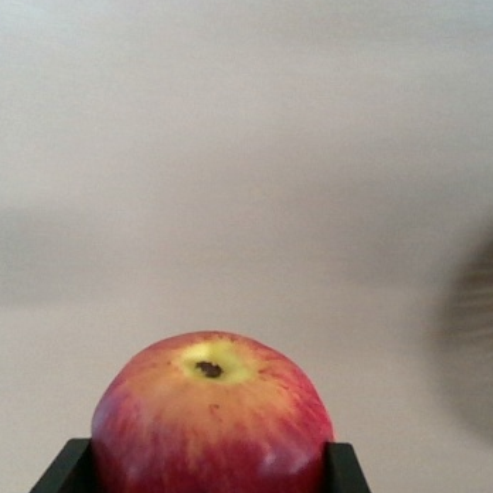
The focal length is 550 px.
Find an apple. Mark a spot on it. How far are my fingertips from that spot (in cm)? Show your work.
Where the fingertips would meet: at (209, 485), depth ≈ 16.4 cm
Apple: at (213, 468), depth ≈ 12.4 cm
Ahead = object depth − fingertip depth = 12.4 − 16.4 = -4.0 cm
Right of the fingertips ≈ 0.3 cm
Down from the fingertips ≈ -1.9 cm
Distance = √(ahead² + right² + down²) = √((-4.0)² + 0.3² + (-1.9)²) = 4.4 cm
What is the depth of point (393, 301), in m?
0.37
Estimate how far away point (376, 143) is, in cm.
32.0
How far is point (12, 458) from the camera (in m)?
0.43
